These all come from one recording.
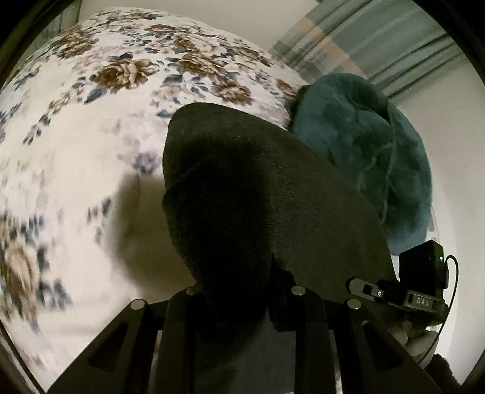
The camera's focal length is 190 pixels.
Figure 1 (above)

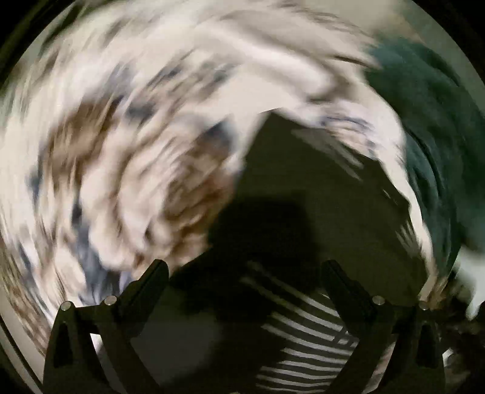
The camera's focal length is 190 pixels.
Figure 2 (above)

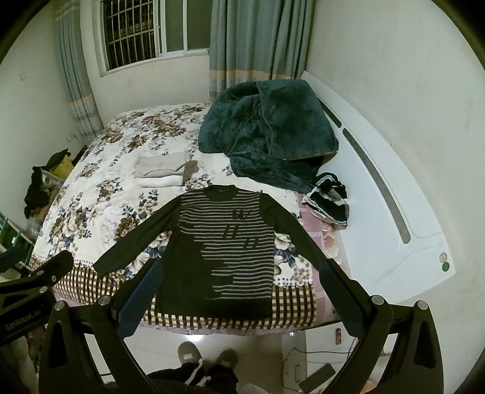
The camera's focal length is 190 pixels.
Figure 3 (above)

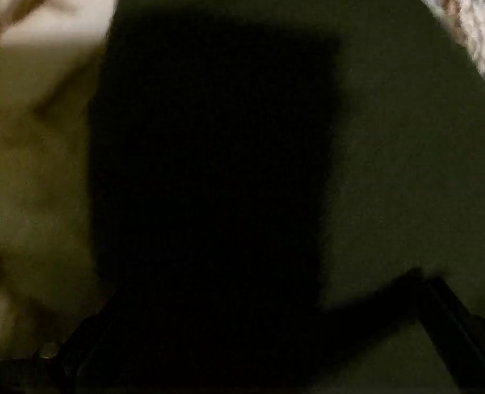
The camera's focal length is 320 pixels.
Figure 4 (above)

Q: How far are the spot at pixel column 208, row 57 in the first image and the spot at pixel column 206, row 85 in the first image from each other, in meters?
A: 0.19 meters
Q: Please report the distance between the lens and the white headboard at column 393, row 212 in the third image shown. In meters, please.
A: It's about 0.53 meters away.
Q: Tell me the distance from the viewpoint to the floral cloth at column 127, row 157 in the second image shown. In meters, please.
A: Roughly 0.19 meters.
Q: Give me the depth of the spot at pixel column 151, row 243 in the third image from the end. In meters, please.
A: Somewhere near 0.18 meters.
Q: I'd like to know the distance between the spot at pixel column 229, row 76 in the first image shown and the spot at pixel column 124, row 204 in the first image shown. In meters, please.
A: Around 0.51 meters.
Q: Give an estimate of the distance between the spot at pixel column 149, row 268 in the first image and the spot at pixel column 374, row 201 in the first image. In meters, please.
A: Around 0.73 meters, point to point.
